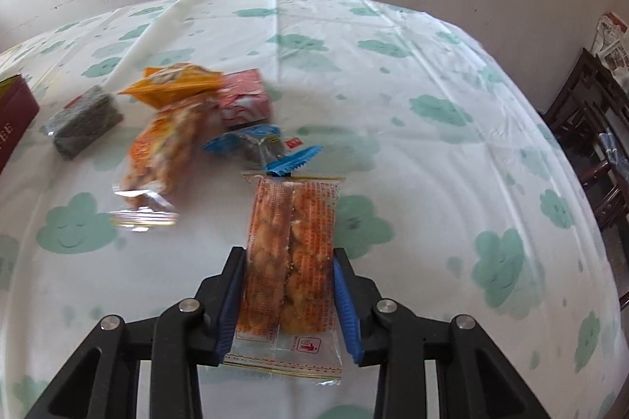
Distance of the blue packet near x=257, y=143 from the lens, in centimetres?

Roughly 15.7 cm.

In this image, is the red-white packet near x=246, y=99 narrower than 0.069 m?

Yep.

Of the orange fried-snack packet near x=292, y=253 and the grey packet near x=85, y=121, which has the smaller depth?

The orange fried-snack packet.

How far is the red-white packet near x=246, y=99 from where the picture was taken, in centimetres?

Roughly 16.4 cm.

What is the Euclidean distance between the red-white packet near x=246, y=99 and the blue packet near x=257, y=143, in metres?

Roughly 0.032 m.

